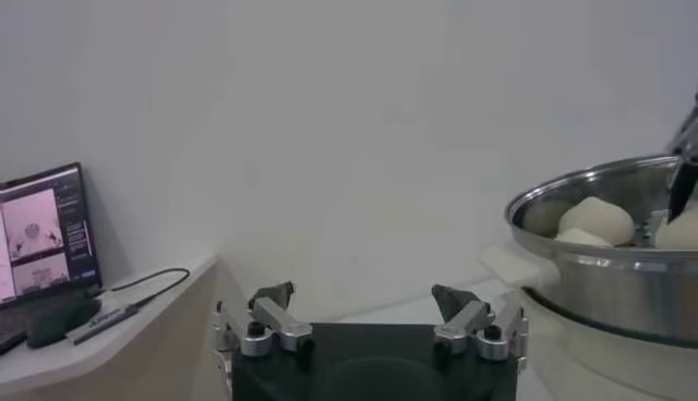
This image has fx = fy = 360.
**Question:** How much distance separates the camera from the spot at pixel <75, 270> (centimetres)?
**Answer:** Approximately 67.9 cm.

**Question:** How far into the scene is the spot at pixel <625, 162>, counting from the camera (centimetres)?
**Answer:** Approximately 46.5 cm.

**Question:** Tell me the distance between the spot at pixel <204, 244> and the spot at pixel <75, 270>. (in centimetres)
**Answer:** Approximately 23.8 cm.

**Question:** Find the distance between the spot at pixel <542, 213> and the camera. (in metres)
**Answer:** Approximately 0.463 m.

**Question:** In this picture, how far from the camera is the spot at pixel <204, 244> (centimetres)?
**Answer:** Approximately 72.7 cm.

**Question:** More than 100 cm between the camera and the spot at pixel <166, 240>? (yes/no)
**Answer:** No.

